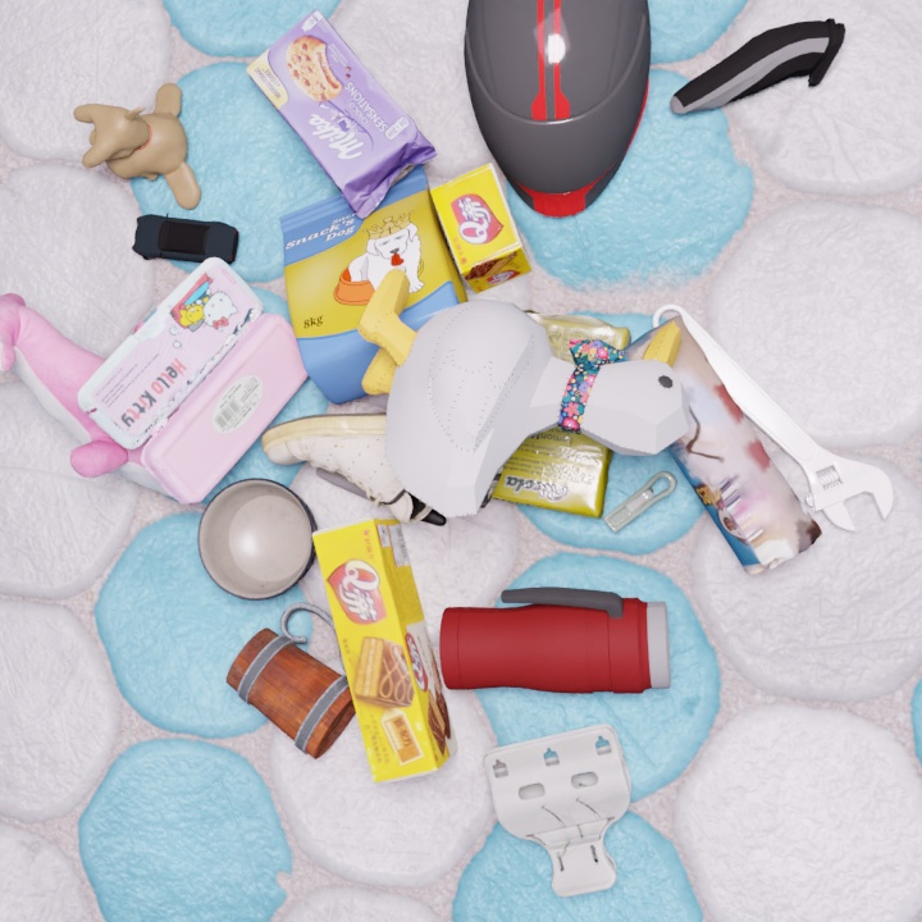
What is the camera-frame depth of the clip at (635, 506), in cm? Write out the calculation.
Edges: (606, 525), (674, 475)
Physical size parallel to the image plane ≈ 7.7 cm
Size in the image = √((674 - 606)² + (525 - 475)²) = 84 px
Focal length ≈ 1180 px
Depth = focal length × physical size / size in the image = 1180 × 7.7 / 84 = 108.2 cm
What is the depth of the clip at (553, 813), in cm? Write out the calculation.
Edges: (547, 736), (583, 895)
Physical size parallel to the image plane ≈ 14.9 cm
Size in the image = √((583 - 547)² + (895 - 736)²) = 163 px
Depth = focal length × physical size / size in the image = 1180 × 14.9 / 163 = 107.9 cm
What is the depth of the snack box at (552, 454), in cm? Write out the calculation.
Edges: (581, 316), (545, 509)
Physical size parallel to the image plane ≈ 18.2 cm
Size in the image = √((581 - 545)² + (509 - 316)²) = 196 px
Depth = focal length × physical size / size in the image = 1180 × 18.2 / 196 = 109.6 cm
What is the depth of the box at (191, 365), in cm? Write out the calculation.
Edges: (283, 319), (129, 477)
Physical size parallel to the image plane ≈ 20.6 cm
Size in the image = √((283 - 129)² + (477 - 319)²) = 221 px
Depth = focal length × physical size / size in the image = 1180 × 20.6 / 221 = 110.0 cm
